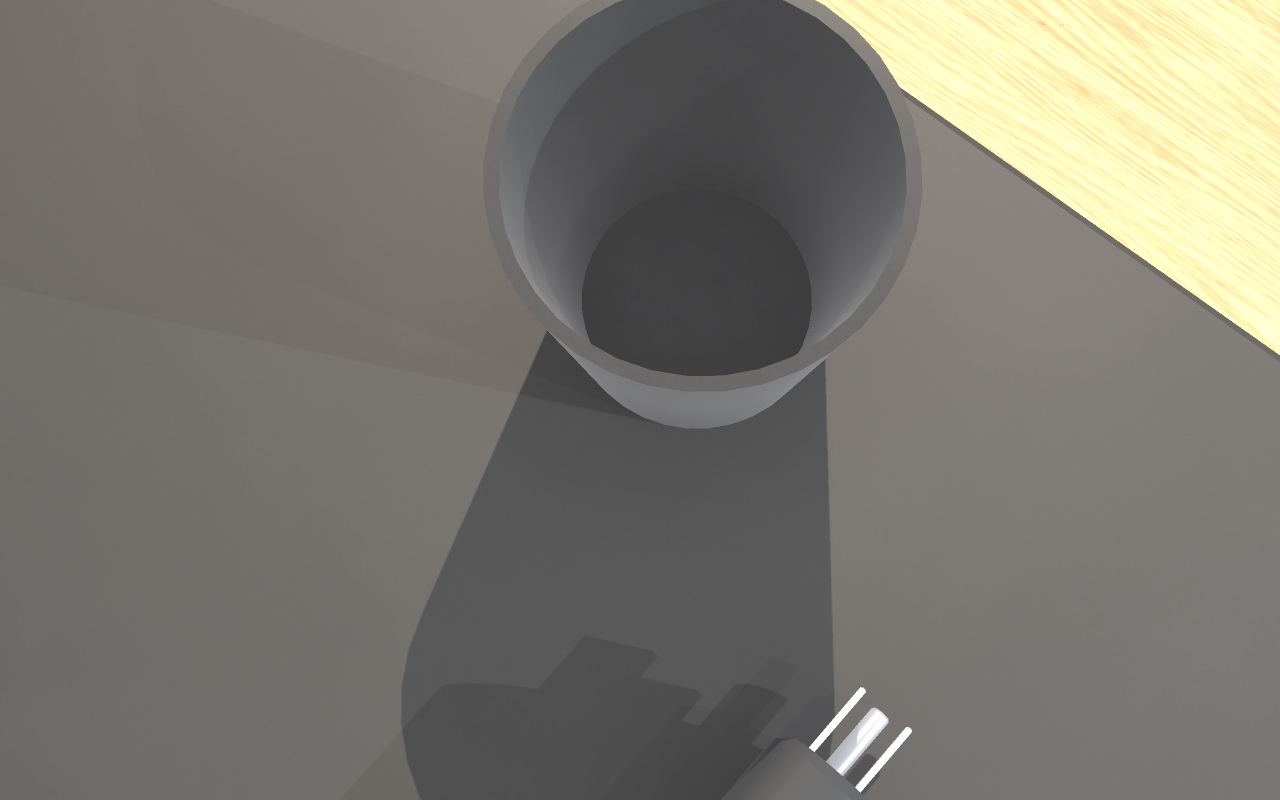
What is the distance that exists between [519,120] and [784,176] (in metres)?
0.086

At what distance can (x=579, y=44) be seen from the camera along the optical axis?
1.585 feet

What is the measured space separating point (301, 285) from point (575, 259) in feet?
0.216

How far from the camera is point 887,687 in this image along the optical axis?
1.802 ft

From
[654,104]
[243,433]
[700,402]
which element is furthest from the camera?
[243,433]

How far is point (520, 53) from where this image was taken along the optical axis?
580 mm

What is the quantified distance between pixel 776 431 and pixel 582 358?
104 millimetres

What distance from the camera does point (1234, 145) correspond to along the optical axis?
52.13 inches

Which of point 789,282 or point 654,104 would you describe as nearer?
point 654,104

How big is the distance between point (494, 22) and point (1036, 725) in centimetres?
20.4

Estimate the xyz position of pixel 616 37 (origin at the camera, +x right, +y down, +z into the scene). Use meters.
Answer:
(-0.005, -0.072, 0.490)

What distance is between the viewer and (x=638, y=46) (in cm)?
49.7

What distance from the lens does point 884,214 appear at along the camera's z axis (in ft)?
1.600

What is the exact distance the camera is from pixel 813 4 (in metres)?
0.477

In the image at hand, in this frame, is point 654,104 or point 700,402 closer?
point 700,402

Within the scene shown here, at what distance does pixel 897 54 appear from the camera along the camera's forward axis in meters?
1.336

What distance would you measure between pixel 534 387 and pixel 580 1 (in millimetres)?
93

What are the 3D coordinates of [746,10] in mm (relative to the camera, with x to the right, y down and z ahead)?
(21, -76, 485)

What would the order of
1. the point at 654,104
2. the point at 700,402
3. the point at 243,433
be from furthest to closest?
1. the point at 243,433
2. the point at 654,104
3. the point at 700,402

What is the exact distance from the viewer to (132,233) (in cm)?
57.2

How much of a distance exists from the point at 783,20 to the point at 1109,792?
18.7 cm

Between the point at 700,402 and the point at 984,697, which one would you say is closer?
the point at 700,402

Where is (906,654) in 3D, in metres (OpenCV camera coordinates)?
(0.059, 0.057, 0.551)
